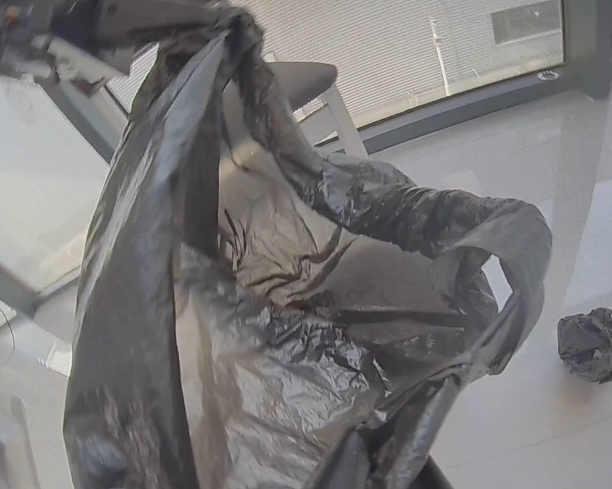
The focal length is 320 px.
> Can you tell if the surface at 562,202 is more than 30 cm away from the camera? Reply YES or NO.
YES.
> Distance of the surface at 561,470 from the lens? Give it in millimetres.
308 mm.
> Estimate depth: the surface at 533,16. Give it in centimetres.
67.3 cm.
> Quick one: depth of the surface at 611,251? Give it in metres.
0.438 m.
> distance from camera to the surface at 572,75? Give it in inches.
27.6 in.
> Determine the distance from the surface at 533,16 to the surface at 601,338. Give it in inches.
37.6 in.
